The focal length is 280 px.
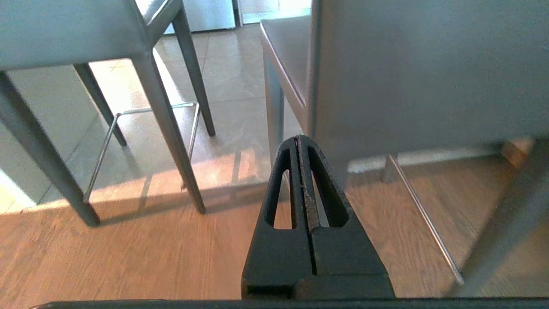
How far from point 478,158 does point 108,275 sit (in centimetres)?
125.9

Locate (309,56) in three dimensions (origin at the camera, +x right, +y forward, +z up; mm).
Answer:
(27, 224, 81)

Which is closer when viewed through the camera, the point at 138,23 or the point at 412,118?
the point at 412,118

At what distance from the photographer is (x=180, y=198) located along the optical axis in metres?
0.932

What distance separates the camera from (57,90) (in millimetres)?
1083

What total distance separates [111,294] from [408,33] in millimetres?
870

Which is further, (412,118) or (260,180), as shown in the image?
(260,180)

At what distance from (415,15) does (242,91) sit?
1.282 m

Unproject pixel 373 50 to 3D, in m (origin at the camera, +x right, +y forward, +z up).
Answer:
(0.076, 0.215, 0.083)

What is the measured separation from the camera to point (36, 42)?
0.495 metres

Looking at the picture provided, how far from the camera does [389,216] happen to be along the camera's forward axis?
0.838 metres

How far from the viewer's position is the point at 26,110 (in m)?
0.615

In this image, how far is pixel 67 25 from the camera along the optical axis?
0.482 meters

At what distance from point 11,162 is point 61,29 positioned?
2.068 feet

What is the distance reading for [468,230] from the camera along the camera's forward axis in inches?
31.13

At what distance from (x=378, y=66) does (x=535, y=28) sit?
5.27 inches

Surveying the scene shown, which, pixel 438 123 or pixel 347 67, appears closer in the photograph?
pixel 347 67

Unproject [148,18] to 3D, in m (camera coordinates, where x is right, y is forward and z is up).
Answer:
(-0.272, 0.577, 0.292)

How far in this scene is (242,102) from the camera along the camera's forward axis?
4.444 feet

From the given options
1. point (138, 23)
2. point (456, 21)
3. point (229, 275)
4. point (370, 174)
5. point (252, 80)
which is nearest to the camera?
point (456, 21)

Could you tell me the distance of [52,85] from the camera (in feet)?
3.477

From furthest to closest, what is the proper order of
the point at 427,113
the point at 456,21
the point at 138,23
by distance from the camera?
the point at 138,23
the point at 427,113
the point at 456,21

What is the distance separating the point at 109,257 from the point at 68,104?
73.6 cm
